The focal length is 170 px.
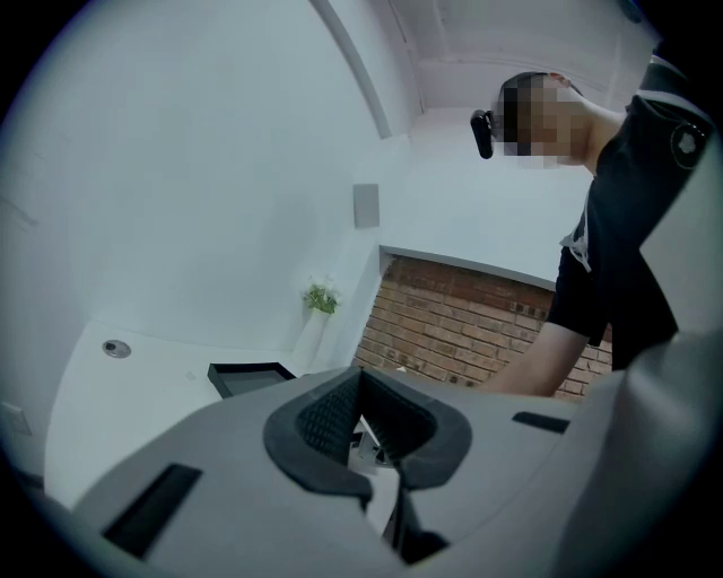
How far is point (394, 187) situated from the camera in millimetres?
853

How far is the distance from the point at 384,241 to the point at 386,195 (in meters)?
0.234

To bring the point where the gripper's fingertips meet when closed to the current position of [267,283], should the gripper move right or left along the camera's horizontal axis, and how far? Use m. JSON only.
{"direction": "left", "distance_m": 0.331}

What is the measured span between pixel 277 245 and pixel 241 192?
206 mm

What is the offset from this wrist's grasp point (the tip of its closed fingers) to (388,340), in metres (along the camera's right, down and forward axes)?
(0.129, 0.214, 0.723)

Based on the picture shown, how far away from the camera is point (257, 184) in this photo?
41.6 centimetres

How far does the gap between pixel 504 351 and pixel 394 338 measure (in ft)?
1.709

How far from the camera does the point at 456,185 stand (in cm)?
78.3

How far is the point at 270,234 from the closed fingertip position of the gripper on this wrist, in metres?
0.550

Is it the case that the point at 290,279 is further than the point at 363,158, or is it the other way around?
the point at 363,158

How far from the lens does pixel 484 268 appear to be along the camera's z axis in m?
0.655

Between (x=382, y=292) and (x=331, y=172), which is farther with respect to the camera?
(x=382, y=292)

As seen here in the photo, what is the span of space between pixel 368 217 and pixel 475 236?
1.700ft

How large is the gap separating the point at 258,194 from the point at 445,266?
87.0 cm

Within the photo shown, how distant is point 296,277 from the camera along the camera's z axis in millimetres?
649

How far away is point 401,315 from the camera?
0.848 meters

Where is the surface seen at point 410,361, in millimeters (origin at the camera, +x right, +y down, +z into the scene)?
(236, 355, 755)

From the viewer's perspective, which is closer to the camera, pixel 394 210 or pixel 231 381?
pixel 231 381

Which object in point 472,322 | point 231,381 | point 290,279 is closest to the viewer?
point 231,381

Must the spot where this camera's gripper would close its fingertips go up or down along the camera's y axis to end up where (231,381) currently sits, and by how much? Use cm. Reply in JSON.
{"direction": "down", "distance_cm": 16.8}

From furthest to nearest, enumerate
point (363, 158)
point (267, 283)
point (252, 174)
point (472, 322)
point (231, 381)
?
point (363, 158) > point (472, 322) > point (267, 283) > point (252, 174) > point (231, 381)

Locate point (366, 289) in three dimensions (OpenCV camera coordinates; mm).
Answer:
(28, 10, 856)

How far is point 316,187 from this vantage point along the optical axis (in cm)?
61.1

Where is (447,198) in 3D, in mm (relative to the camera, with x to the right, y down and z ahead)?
(460, -474, 784)

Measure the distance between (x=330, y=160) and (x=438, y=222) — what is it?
57.6 cm

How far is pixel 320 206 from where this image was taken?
654mm

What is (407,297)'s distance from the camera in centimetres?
86.6
